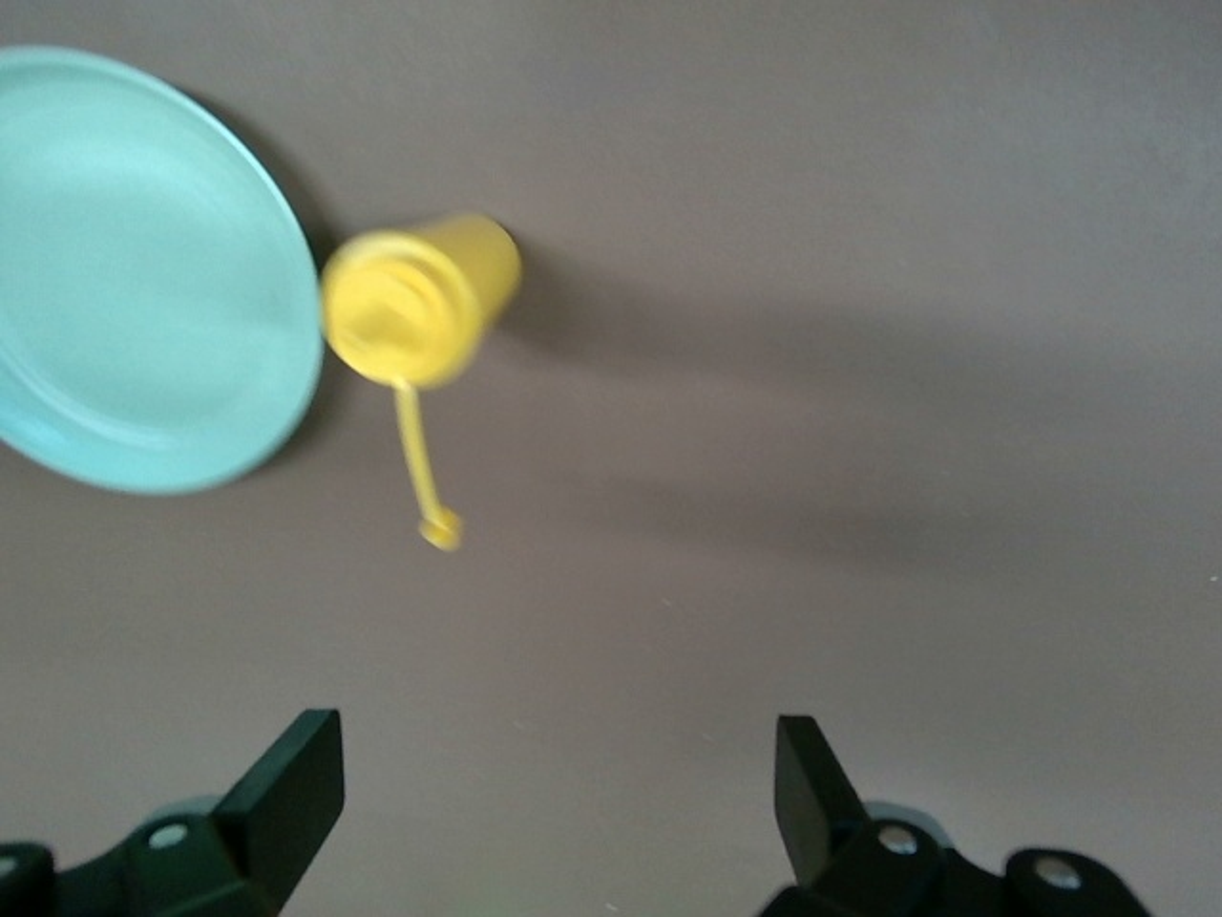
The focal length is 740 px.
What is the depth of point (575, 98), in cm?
33.6
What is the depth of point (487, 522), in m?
0.417
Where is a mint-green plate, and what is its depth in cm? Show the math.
Position in the image: (163, 339)
Opposite edges: (161, 83), (161, 491)
Span in pixels = 491 - 83 = 408 px
Actual span ≈ 19.4 cm
Depth = focal length · actual span / span in pixels = 740 · 19.4 / 408 = 35.2 cm
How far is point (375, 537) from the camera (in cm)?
42.1
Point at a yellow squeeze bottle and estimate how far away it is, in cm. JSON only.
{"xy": [413, 297], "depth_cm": 21.8}
